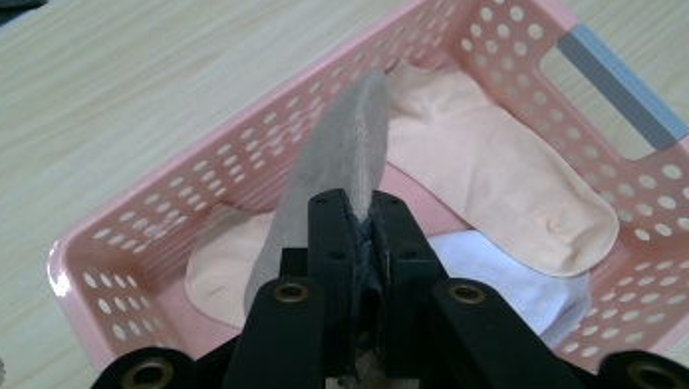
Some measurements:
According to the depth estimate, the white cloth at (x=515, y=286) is 26.3 cm from the camera.
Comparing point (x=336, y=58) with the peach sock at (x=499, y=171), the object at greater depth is the peach sock at (x=499, y=171).
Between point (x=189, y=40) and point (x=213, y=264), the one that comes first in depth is point (x=213, y=264).
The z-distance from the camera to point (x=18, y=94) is 29.7 cm.
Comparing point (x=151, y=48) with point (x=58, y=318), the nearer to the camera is point (x=58, y=318).
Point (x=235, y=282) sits 26.8 cm from the camera.
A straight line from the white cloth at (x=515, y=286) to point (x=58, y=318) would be 28.7 cm long.
